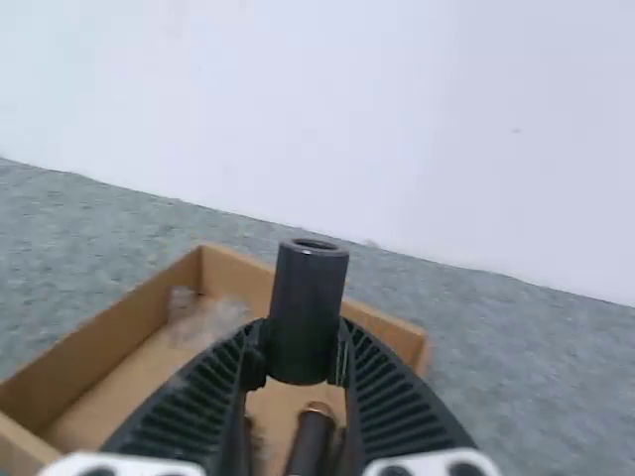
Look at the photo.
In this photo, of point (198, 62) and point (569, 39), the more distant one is point (198, 62).
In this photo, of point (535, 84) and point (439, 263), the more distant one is point (439, 263).
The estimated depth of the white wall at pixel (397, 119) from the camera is 0.362 m.
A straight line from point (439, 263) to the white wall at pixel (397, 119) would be 0.142 m long.
